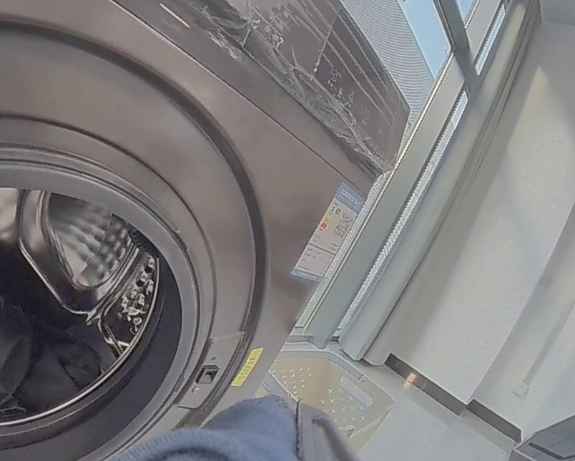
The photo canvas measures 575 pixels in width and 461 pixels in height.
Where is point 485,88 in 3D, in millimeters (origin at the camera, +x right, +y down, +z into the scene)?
(1283, -904, 2116)

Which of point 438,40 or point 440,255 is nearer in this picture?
point 438,40

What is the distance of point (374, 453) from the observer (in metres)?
1.339

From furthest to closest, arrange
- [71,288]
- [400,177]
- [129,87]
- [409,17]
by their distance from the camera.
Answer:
[400,177]
[409,17]
[71,288]
[129,87]

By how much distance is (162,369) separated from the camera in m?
0.339

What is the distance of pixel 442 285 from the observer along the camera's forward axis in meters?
2.331

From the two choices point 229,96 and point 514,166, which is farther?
point 514,166

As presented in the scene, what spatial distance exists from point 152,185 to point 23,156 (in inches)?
3.53

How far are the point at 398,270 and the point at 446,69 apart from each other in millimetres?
1278

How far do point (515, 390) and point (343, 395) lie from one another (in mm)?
1909

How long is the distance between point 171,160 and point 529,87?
2.829m

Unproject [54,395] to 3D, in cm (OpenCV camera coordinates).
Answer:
(-28.0, 20.3, 38.2)

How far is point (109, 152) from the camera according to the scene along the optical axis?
215mm

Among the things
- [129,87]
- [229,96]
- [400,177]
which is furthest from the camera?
[400,177]

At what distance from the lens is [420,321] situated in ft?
7.746

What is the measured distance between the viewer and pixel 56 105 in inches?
7.12

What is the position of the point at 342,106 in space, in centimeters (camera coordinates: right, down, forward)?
(4.9, -11.0, 31.5)

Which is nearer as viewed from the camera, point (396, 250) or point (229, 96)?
point (229, 96)

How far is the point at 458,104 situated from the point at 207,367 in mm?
2259

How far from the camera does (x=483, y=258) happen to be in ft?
7.325

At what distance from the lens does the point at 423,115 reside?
2.096 meters

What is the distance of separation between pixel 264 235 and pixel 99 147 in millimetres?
168

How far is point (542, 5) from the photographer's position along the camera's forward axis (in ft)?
7.028
